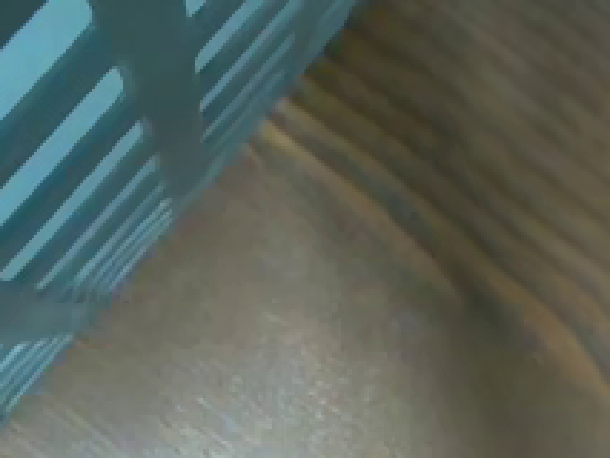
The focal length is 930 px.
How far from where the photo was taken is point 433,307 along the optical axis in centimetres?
28.6

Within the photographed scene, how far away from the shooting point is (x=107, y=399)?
28.0 cm

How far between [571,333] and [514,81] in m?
0.08

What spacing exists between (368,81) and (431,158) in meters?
0.03

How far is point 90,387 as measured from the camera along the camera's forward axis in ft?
0.92

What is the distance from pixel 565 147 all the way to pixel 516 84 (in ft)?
0.09

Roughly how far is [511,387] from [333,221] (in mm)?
75

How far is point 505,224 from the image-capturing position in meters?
0.29

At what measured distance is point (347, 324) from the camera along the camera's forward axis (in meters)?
0.28

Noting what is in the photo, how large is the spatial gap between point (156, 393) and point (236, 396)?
0.076 ft

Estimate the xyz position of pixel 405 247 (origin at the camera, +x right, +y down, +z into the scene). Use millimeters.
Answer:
(32, 6, 290)

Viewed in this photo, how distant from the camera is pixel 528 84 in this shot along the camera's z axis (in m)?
0.30

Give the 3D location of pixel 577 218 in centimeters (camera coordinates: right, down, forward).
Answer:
(8.8, -0.3, 29.2)

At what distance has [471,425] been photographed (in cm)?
28.0

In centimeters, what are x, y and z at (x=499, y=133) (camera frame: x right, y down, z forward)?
(6.4, -3.1, 29.7)

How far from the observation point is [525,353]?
28.5cm

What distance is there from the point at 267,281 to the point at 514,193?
0.08 m

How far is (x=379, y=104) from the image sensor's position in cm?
29.7
